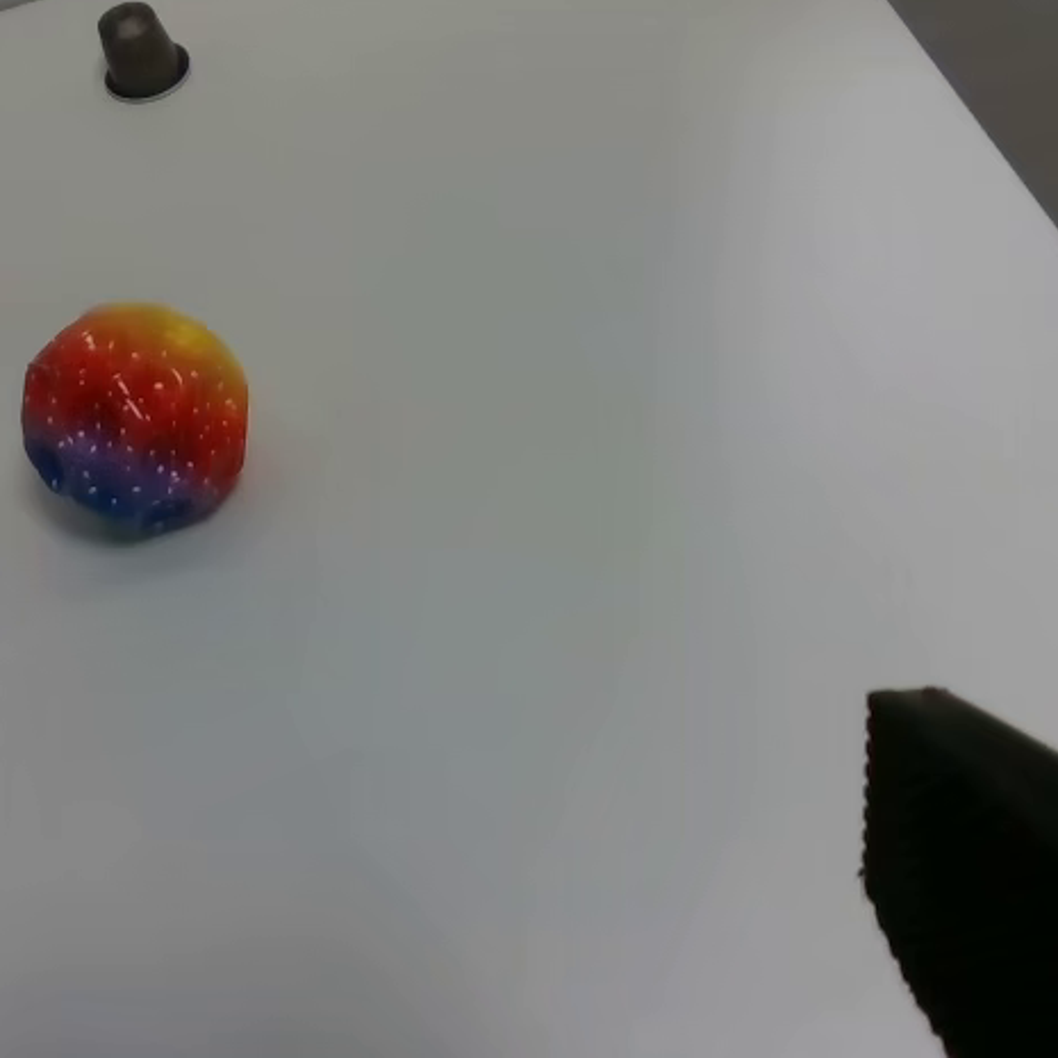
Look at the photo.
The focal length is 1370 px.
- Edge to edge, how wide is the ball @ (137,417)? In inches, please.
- It's about 2.5 inches across.
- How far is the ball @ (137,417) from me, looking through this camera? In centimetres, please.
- Estimated at 38.7 centimetres.
